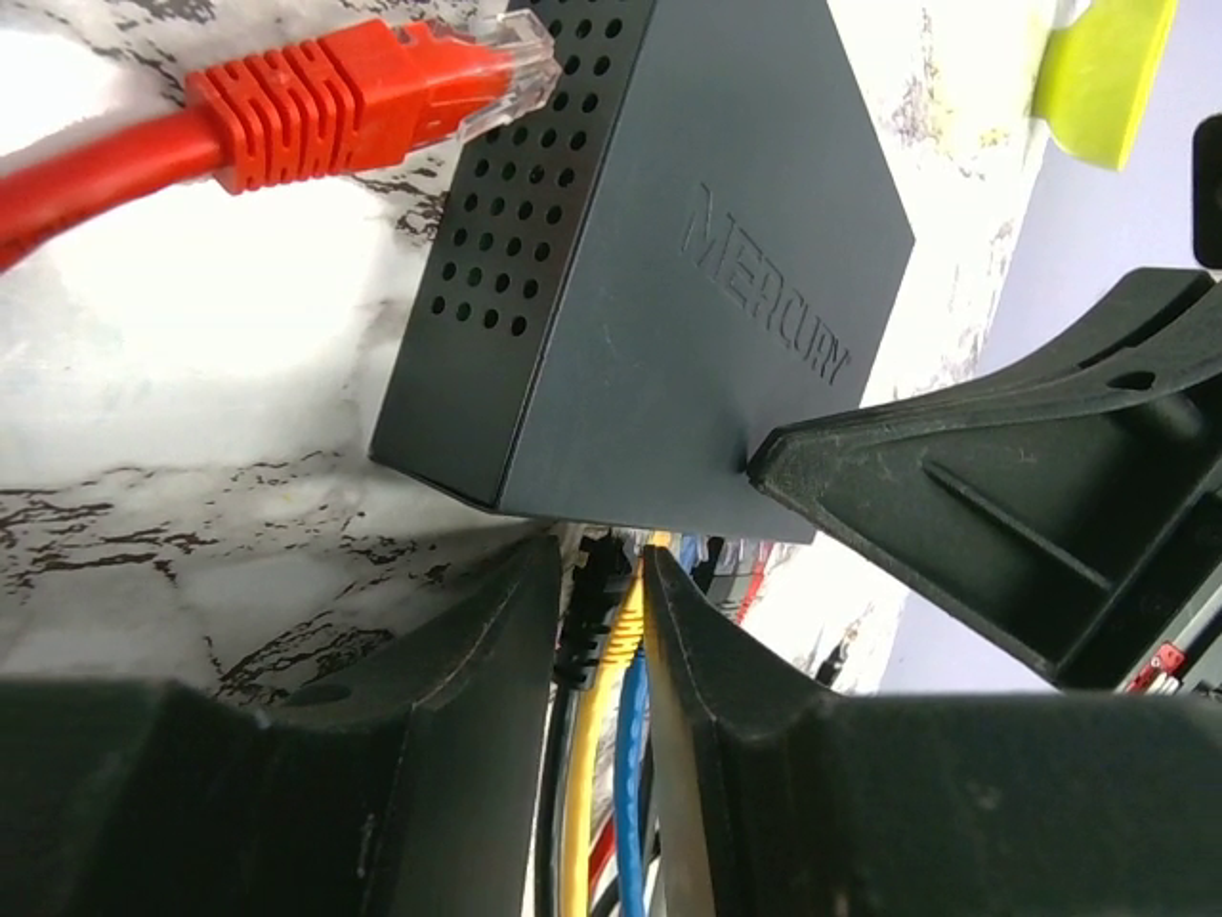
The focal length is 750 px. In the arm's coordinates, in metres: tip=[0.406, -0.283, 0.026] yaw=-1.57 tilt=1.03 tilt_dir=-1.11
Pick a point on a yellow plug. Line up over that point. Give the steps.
Yellow plug: at (623, 640)
Going straight down, the gripper lands at: (584, 561)
Error right in the image ≈ 0.002 m
Error up in the image ≈ -0.019 m
Image right, in the arm's axes = (cos(yaw), sin(yaw)) = (cos(-1.57), sin(-1.57)) = (0.001, -1.000)
Image up, in the arm's axes = (-sin(yaw), cos(yaw)) = (1.000, 0.001)
Move = error right × image right + error up × image up = 0.002 × (0.001, -1.000) + (-0.019) × (1.000, 0.001) = (-0.019, -0.002) m
Target = tip + move = (0.406, -0.283) + (-0.019, -0.002) = (0.387, -0.285) m
Length of the move = √((-0.019)² + (-0.002)²) = 0.019 m
Lined up already (within 0.02 m)? 0.019 < 0.02, so yes
